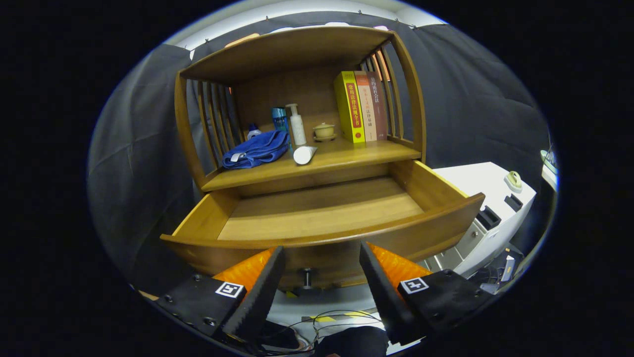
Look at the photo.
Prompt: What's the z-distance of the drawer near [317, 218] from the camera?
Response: ~0.385 m

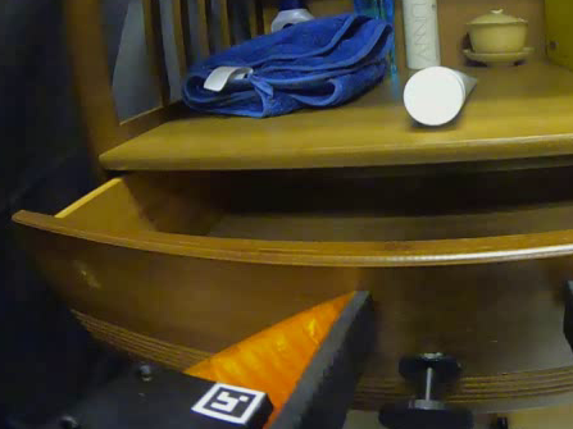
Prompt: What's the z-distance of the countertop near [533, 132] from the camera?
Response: ~0.216 m

